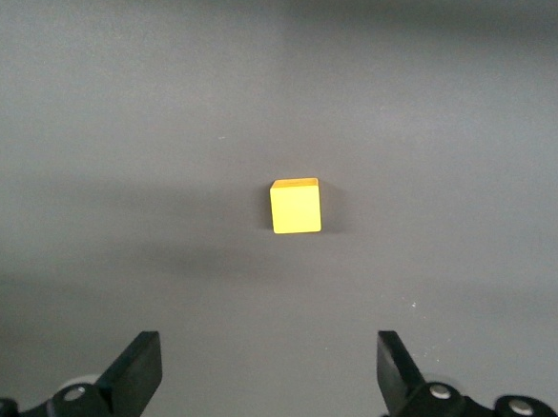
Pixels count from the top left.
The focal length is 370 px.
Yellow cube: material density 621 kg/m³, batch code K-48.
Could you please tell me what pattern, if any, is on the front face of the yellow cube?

None, it looks plain

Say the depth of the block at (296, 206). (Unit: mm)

Somewhere near 384mm.

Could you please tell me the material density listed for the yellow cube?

621 kg/m³

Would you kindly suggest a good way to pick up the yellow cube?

Grip two opposite sides gently

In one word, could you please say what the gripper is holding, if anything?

Nothing

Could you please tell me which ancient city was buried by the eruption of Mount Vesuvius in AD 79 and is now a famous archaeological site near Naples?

The city was Pompeii, though nearby Herculaneum was buried too.

